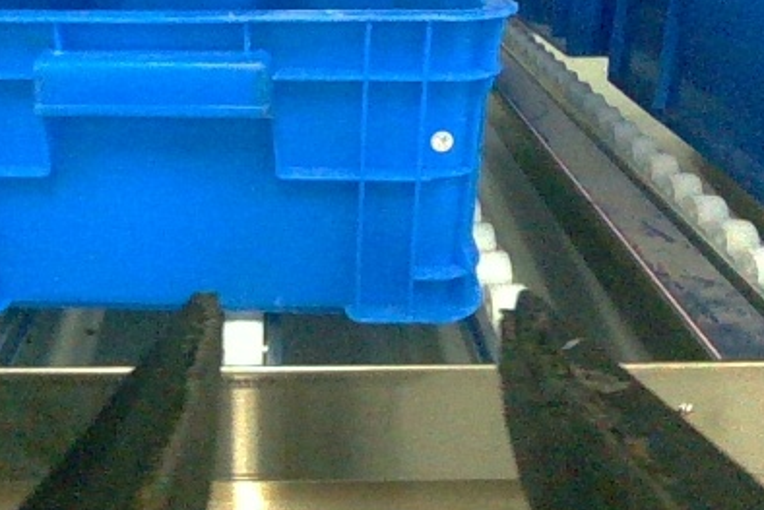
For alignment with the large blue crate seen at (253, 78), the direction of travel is left.
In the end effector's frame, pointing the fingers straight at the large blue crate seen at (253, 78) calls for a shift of 3 cm to the left and 7 cm down.
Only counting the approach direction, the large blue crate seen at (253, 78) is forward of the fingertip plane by 22 cm.
